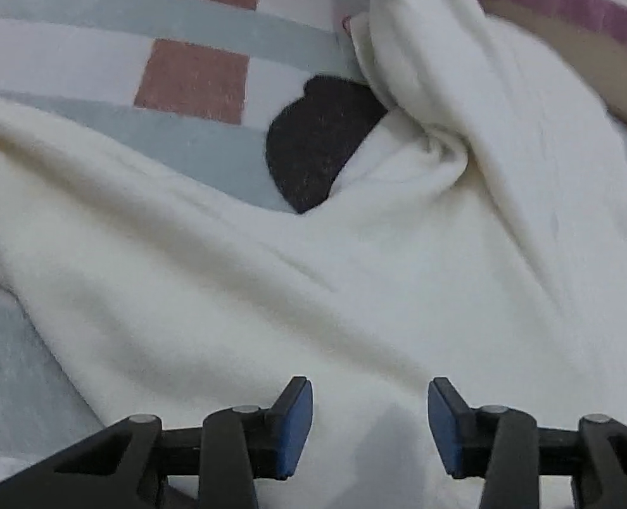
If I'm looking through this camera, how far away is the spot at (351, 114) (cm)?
31 cm
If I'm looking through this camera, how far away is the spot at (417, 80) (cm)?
31 cm
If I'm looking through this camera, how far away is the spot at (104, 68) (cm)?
26 cm
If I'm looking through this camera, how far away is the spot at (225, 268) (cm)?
18 cm
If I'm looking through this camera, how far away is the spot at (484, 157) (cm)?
29 cm
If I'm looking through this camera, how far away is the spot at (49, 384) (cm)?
16 cm
